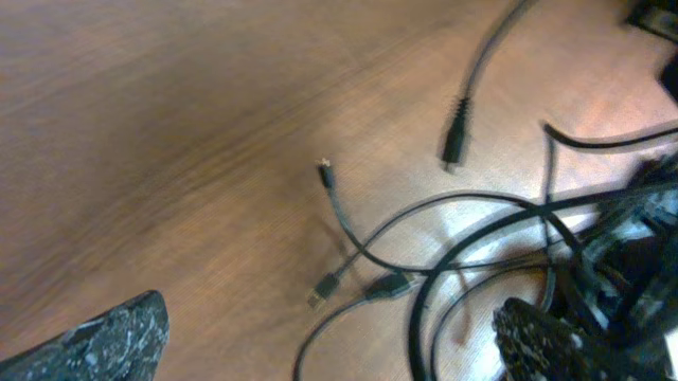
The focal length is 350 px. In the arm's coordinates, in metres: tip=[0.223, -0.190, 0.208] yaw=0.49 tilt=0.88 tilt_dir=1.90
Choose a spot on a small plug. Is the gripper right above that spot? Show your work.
Small plug: pixel (325, 287)
Spot straight below the gripper: (287, 330)
Gap right in the picture: about 0.031 m
Gap up in the picture: about 0.038 m
Picture right, in the arm's axes = (cos(yaw), sin(yaw)) = (cos(0.49), sin(0.49)) = (0.882, 0.471)
Picture up, in the arm's axes = (-sin(yaw), cos(yaw)) = (-0.471, 0.882)
Move = gap right * picture right + gap up * picture up = 0.031 * (0.882, 0.471) + 0.038 * (-0.471, 0.882) = (0.009, 0.048) m
Goal = tip + move = (0.223, -0.190) + (0.009, 0.048) = (0.232, -0.142) m
Distance to move = sqrt(0.009^2 + 0.048^2) = 0.049 m
Lined up (within 0.02 m)? 0.049 >= 0.02, so no
